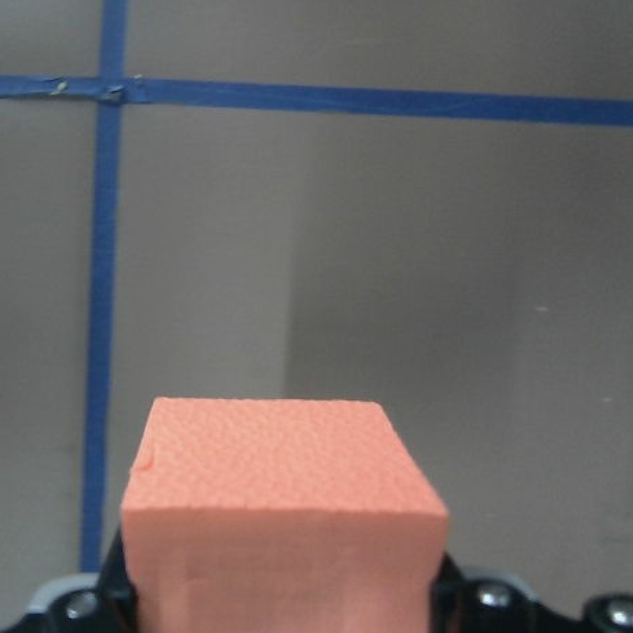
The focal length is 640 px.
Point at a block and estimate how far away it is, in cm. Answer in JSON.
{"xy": [278, 515], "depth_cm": 11.4}
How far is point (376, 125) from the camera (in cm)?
25.0
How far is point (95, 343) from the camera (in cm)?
25.9
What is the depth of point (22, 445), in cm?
26.2
